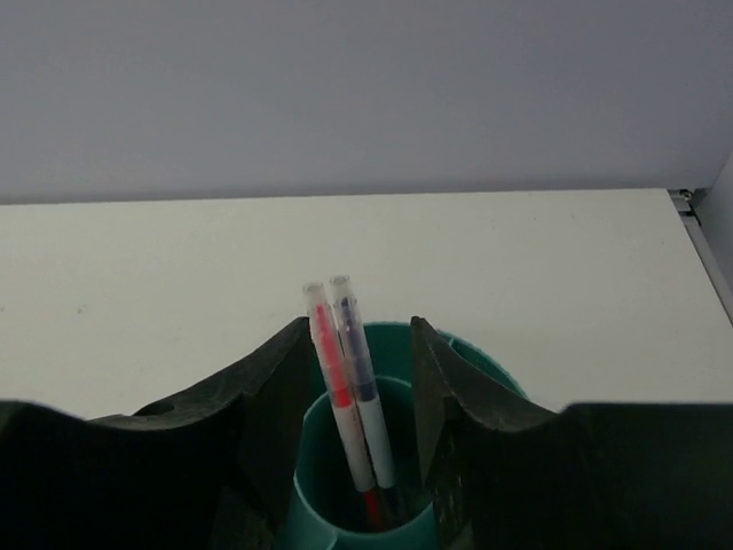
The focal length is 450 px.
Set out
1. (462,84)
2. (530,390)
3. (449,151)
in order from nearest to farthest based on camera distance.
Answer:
(530,390) < (462,84) < (449,151)

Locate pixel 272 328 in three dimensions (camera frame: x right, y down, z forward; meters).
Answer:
(-0.084, 0.045, 0.361)

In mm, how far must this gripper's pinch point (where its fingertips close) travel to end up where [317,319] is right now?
30

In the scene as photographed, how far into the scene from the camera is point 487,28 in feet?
1.084

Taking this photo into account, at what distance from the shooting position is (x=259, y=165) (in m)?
0.451

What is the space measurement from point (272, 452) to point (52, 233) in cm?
50.7

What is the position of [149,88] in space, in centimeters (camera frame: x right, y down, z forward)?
(-20.2, -16.3, 39.6)

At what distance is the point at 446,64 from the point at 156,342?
32.3cm

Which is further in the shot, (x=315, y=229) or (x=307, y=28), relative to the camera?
(x=315, y=229)

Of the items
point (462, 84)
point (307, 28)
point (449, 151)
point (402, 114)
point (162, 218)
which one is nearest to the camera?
point (307, 28)

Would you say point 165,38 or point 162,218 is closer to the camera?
point 165,38

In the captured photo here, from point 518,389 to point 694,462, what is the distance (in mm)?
181

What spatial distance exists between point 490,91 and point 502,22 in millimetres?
54

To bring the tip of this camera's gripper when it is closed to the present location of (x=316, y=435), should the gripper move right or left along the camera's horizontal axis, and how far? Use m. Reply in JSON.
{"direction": "left", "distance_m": 0.020}

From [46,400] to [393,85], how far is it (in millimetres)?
370

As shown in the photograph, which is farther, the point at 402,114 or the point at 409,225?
the point at 409,225

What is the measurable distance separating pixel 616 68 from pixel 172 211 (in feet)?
1.422

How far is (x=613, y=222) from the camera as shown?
1.290 feet

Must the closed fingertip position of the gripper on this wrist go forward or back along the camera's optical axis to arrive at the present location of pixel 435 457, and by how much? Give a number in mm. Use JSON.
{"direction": "back", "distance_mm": 69}

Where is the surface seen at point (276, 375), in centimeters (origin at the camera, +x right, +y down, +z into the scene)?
(-2.2, 2.2, 9.7)

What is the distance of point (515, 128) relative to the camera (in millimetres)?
392

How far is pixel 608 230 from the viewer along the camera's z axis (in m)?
0.388

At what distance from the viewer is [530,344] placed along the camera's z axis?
0.326 meters

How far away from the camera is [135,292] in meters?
0.404

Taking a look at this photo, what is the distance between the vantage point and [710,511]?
2.9 cm

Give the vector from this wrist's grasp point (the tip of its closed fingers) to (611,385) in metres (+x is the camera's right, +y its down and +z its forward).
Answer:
(0.163, 0.057, 0.149)

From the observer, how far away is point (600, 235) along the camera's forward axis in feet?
1.263
